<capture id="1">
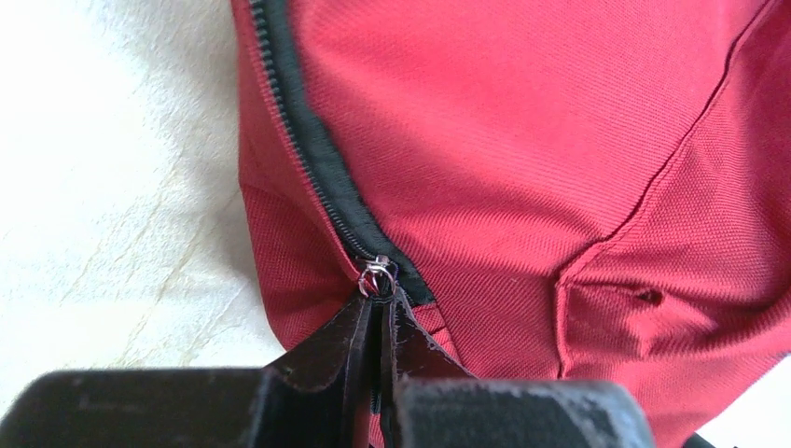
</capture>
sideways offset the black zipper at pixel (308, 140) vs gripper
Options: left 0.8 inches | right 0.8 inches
left 0.8 inches

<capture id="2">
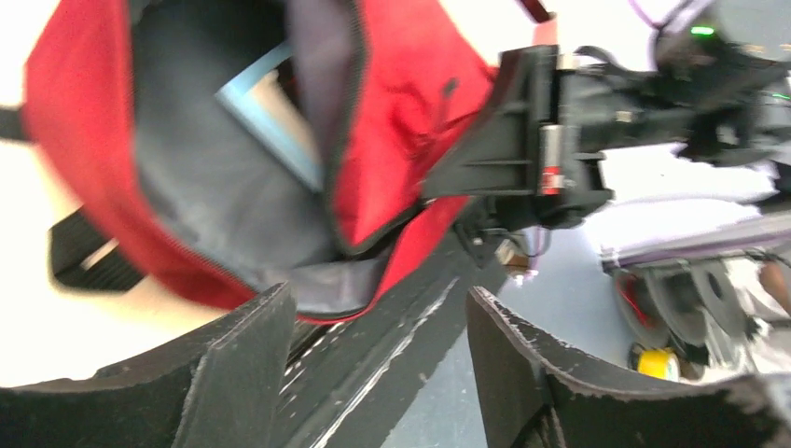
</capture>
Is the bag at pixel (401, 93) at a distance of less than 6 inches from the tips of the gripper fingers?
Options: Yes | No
No

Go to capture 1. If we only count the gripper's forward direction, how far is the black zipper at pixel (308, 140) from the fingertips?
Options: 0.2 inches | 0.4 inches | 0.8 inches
0.8 inches

